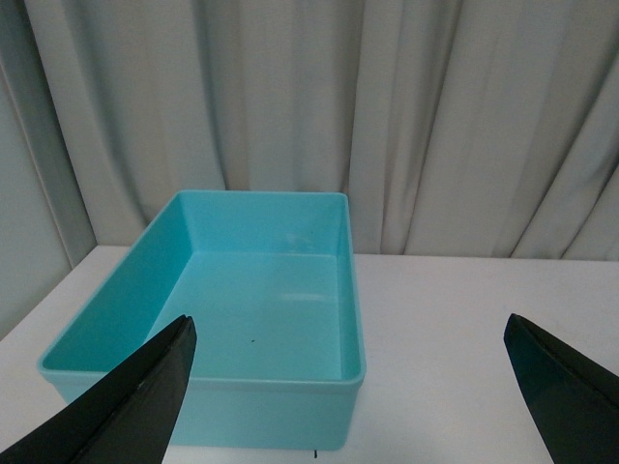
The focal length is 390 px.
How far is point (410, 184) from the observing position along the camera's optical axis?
1.754ft

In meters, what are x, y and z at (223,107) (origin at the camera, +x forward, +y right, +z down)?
(0.496, -0.110, -0.167)

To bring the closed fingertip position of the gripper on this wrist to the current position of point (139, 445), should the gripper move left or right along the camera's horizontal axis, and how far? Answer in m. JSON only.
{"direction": "left", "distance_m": 0.042}

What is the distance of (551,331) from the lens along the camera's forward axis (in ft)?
1.523

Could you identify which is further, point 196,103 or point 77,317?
point 196,103

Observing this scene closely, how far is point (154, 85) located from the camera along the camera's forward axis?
18.38 inches

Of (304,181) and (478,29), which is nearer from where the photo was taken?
(478,29)

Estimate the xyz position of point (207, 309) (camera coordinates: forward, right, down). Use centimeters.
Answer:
(48.1, -12.7, 9.0)

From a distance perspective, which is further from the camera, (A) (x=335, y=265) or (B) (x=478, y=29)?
(A) (x=335, y=265)

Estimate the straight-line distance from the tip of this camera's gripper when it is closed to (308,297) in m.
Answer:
0.402

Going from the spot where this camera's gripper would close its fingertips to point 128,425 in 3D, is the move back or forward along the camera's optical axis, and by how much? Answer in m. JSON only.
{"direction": "back", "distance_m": 0.032}

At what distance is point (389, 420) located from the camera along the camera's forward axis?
358 millimetres

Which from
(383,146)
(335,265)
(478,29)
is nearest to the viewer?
(478,29)

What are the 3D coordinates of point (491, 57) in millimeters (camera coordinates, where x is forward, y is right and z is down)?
(425, 203, -200)

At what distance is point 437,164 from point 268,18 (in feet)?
0.882

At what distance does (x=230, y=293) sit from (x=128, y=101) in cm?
28.2

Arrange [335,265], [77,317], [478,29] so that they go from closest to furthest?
[77,317]
[478,29]
[335,265]

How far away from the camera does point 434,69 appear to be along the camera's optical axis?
46.1 cm

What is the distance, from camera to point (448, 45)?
1.466ft

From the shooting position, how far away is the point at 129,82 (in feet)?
1.581

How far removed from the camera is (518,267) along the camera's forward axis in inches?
22.61

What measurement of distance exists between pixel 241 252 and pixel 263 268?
0.054 metres

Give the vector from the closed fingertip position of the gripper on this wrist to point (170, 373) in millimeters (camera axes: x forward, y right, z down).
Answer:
(-17, -40, 9)

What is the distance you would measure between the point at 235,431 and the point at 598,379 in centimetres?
29.1

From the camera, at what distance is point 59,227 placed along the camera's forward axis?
0.532 m

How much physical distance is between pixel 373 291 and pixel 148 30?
41.7cm

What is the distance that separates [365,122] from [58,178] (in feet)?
1.372
